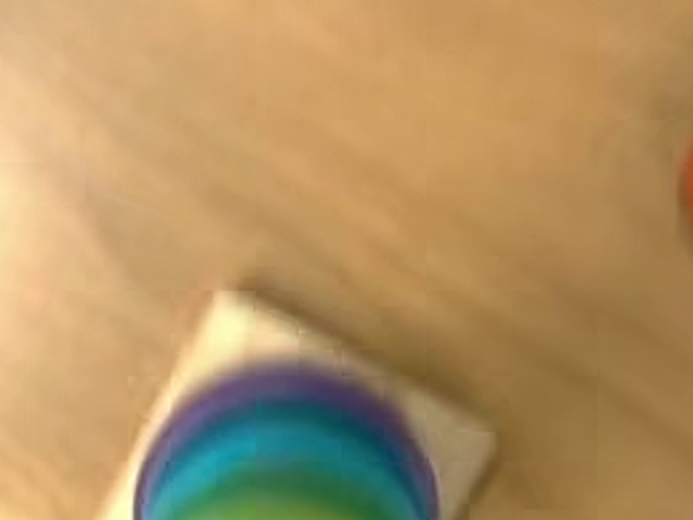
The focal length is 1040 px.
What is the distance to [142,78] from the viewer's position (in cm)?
28.8

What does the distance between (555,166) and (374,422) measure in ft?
0.307

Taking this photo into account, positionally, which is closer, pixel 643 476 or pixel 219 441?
pixel 219 441

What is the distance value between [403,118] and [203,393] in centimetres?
9.5

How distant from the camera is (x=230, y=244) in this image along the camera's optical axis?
0.959 ft

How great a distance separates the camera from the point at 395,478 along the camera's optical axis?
0.232 meters

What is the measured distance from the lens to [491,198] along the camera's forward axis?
0.968 feet

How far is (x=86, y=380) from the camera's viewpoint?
0.293 m

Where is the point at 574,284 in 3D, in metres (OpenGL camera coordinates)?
(0.063, -0.007, -0.298)

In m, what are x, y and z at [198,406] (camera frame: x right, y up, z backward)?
(-0.037, -0.037, -0.258)

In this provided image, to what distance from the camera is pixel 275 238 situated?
293mm

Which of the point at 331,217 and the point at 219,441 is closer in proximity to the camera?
the point at 219,441

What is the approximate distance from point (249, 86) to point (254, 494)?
0.131 m

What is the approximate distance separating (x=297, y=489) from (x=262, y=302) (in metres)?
0.101

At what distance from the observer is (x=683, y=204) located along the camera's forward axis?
298 millimetres

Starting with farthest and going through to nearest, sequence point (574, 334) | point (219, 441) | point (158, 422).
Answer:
point (574, 334) → point (158, 422) → point (219, 441)

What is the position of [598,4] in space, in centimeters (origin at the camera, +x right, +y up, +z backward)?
(6.9, 7.1, -29.3)

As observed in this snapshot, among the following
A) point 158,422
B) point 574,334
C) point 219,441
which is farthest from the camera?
point 574,334

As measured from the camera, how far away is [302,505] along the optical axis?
0.193 meters

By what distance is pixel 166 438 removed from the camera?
254 millimetres

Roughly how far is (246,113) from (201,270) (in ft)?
0.152

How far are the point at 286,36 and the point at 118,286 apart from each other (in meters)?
0.085
